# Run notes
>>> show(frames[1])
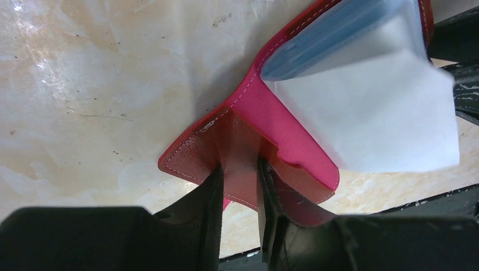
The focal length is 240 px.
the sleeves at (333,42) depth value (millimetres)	95
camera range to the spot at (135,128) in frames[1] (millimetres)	118
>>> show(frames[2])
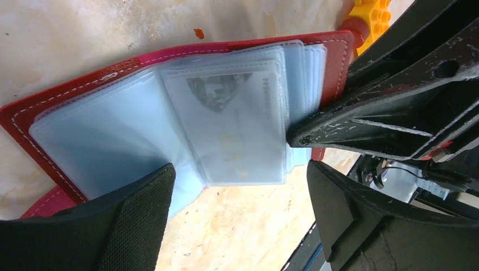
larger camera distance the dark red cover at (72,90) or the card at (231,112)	card
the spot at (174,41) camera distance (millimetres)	133
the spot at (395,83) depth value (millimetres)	118
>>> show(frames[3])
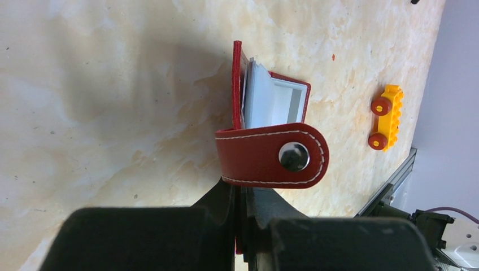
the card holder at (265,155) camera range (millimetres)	83
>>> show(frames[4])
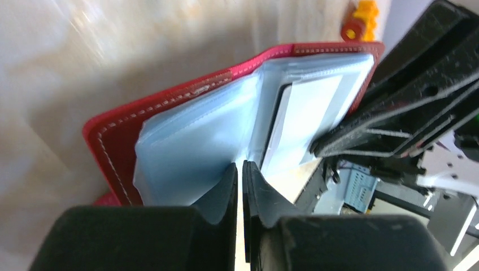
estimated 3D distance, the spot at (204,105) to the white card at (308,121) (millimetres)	73
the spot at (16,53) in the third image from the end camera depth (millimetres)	93
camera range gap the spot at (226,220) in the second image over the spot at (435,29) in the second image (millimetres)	97
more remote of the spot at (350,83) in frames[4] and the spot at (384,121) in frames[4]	spot at (384,121) in frames[4]
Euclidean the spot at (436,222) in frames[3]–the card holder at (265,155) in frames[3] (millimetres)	524
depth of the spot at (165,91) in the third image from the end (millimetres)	121
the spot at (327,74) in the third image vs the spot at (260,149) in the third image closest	spot at (260,149) in the third image
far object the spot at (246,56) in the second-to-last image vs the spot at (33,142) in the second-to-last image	spot at (246,56) in the second-to-last image
